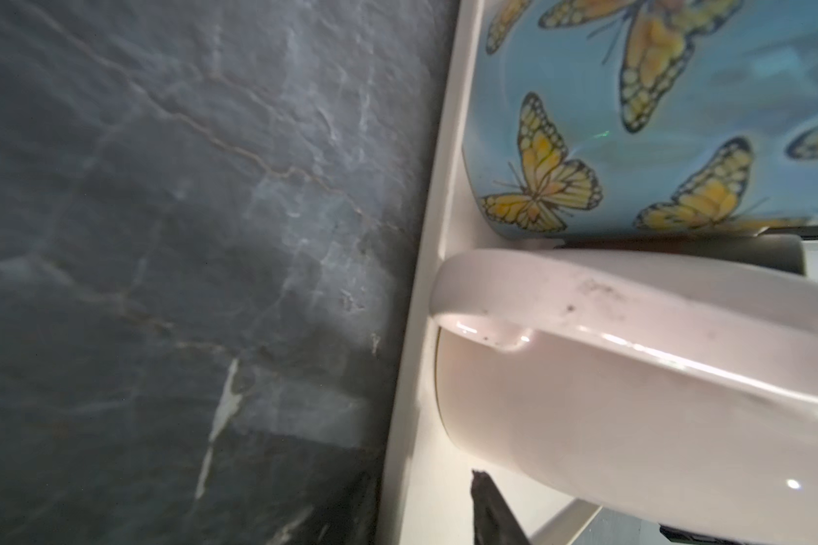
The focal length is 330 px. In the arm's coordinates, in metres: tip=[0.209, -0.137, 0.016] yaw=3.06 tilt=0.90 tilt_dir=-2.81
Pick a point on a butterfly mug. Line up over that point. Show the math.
Butterfly mug: pixel (670, 127)
Spot straight below the gripper: (413, 484)
Gap right in the image ≈ 0.029 m
Gap up in the image ≈ 0.089 m
Image right, in the arm's axes = (cos(yaw), sin(yaw)) = (cos(3.06), sin(3.06)) = (-0.997, 0.082)
Image up, in the arm's axes = (-sin(yaw), cos(yaw)) = (-0.082, -0.997)
Move = gap right · image right + gap up · image up = 0.029 · (-0.997, 0.082) + 0.089 · (-0.082, -0.997) = (-0.036, -0.086) m
New position = tip + move = (0.209, -0.137) + (-0.036, -0.086) = (0.173, -0.223) m
Distance to move = √((-0.036)² + (-0.086)²) = 0.093 m
Lined up already (within 0.02 m)? 0.093 ≥ 0.02, so no
